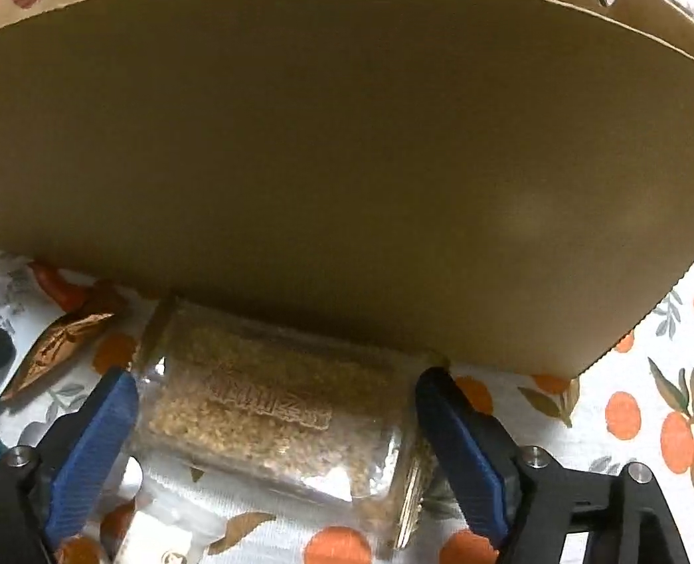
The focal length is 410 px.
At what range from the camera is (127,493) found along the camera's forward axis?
100mm

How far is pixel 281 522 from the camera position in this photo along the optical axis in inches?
4.35

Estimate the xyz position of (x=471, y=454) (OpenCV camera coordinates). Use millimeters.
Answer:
(28, 37, 81)

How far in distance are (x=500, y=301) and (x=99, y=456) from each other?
106 mm

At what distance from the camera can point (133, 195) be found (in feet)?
0.32

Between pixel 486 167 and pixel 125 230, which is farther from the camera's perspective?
pixel 125 230

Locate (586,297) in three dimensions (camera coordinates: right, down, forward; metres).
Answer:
(0.063, 0.005, 0.093)

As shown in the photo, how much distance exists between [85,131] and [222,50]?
0.05 metres

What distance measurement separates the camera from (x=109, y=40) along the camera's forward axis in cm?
5.6

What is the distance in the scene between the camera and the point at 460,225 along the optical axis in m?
0.08

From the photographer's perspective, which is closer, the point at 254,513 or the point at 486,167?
the point at 486,167

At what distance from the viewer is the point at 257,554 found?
104mm

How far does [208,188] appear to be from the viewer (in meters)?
0.09

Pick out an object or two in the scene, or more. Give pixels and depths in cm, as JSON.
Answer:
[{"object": "box wall", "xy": [320, 155], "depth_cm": 7.5}, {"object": "copper-coloured pouch", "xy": [68, 347], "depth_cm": 12.5}]

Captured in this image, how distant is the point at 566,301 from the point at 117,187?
12.4 centimetres

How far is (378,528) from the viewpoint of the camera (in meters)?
0.10

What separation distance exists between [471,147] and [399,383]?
7.4cm
